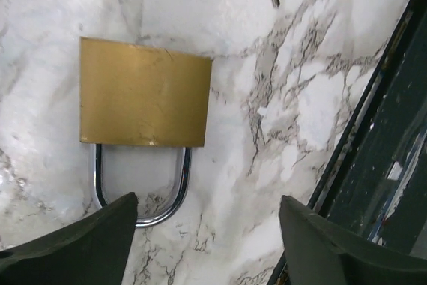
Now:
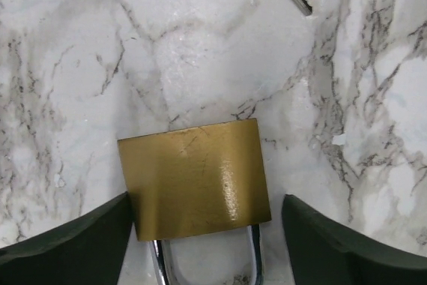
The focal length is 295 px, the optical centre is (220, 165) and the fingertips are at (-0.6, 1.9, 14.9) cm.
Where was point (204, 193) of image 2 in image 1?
[156, 110]
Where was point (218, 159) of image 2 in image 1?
[175, 85]
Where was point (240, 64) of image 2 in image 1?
[214, 18]
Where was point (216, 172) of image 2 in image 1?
[170, 95]
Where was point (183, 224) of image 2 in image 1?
[131, 133]
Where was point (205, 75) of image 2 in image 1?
[184, 12]
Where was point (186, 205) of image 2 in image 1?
[138, 117]
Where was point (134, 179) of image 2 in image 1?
[90, 78]
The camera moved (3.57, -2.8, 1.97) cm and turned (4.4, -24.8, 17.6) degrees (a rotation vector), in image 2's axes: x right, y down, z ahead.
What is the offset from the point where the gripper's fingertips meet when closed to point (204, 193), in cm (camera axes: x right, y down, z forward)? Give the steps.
Match in image 1: (156, 110)
Lens distortion: small
With the camera's turn undone = (156, 110) rotated by (-4.4, 24.8, -17.6) degrees = (274, 135)
Parallax in x = 274 - 204 = 70 px
Pixels from centre = 274 - 220 = 54 px
Depth = (focal length * move right - pixels from centre * move ahead) / parallax = (295 * 3.57 - 54 * 1.97) / 70 = (1053.15 - 106.38) / 70 = 946.77 / 70 = 13.5 cm
Right of the camera = (x - centre x) * depth / focal length = (204 - 220) * 13.5 / 295 = -0.7 cm
Down from the camera = (y - centre y) * depth / focal length = (193 - 165) * 13.5 / 295 = 1.3 cm
From the fingertips = (right, down, depth) - fingertips = (-0.7, 1.3, 13.5) - (-0.6, 1.9, 14.9) = (-0.1, -0.6, -1.4) cm
If I closed now, would that point be between the fingertips? maybe
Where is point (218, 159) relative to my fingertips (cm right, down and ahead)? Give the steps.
Match in image 1: (175, 85)
Lens distortion: small
With the camera's turn undone = (175, 85) rotated by (-4.4, 24.8, -17.6) degrees = (284, 106)
Parallax in x = 284 - 218 = 66 px
Pixels from centre = 284 - 220 = 64 px
Depth = (focal length * move right - pixels from centre * move ahead) / parallax = (295 * 3.57 - 64 * 1.97) / 66 = (1053.15 - 126.08) / 66 = 927.07 / 66 = 14.0 cm
Right of the camera = (x - centre x) * depth / focal length = (218 - 220) * 14.0 / 295 = -0.1 cm
Down from the camera = (y - centre y) * depth / focal length = (159 - 165) * 14.0 / 295 = -0.3 cm
From the fingertips = (right, down, depth) - fingertips = (-0.1, -0.3, 14.0) - (-0.6, 1.9, 14.9) = (0.5, -2.2, -0.9) cm
If I closed now, would that point be between the fingertips? no
